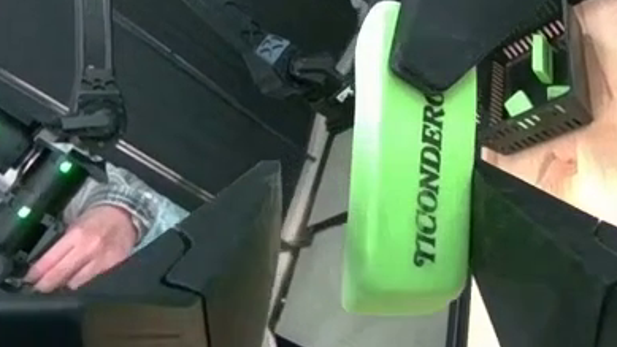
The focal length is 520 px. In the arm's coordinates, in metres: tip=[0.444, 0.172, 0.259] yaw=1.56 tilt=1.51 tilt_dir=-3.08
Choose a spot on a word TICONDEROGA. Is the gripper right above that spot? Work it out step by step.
Word TICONDEROGA: at (429, 170)
Where the gripper would land: below the picture
Offset right in the picture ≈ 0.014 m
Offset up in the picture ≈ -0.012 m (measured in the arm's xy plane; from this camera angle, the point appears above the landing spot)
Picture right, in the arm's axes = (cos(yaw), sin(yaw)) = (cos(1.56), sin(1.56)) = (0.011, 1.000)
Picture up, in the arm's axes = (-sin(yaw), cos(yaw)) = (-1.000, 0.011)
Move = offset right × picture right + offset up × picture up = 0.014 × (0.011, 1.000) + (-0.012) × (-1.000, 0.011) = (0.012, 0.014) m
Target = tip + move = (0.444, 0.172) + (0.012, 0.014) = (0.456, 0.186) m
Distance to move = √(0.012² + 0.014²) = 0.018 m
Lined up (within 0.02 m)? 0.018 < 0.02, so yes
